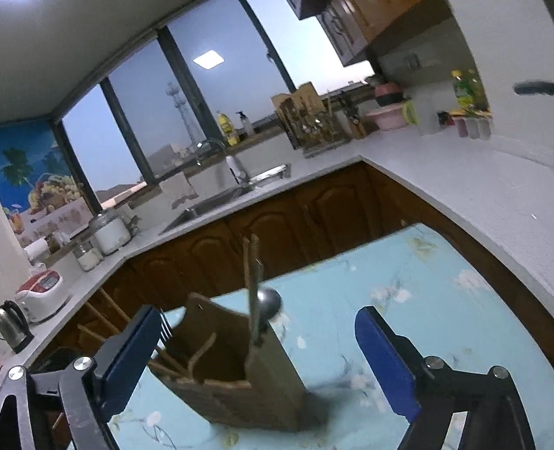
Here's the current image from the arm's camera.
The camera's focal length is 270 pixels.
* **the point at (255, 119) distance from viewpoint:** 1.81 m
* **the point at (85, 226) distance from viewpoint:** 1.91 m
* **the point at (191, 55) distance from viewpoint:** 1.67 m
